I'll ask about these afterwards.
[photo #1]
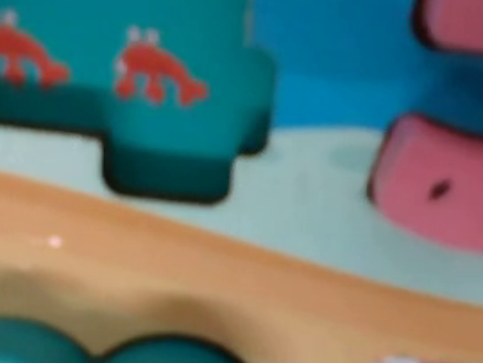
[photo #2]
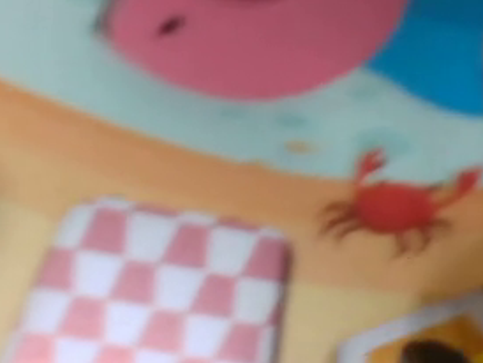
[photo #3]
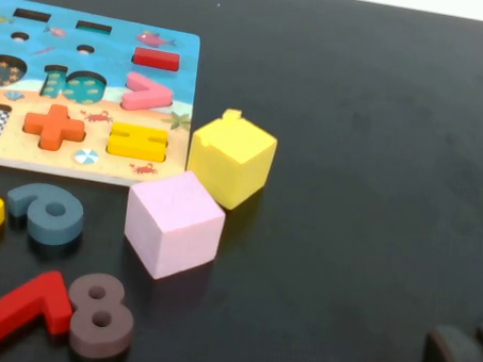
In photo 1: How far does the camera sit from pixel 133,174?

10.9 centimeters.

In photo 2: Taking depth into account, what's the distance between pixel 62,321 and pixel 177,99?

3.1 centimeters.

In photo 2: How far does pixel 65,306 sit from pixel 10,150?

2.2 centimeters.

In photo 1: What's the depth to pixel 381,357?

11.1 centimeters.

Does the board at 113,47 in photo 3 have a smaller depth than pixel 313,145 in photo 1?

No.

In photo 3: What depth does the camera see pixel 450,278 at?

32.0 centimeters.

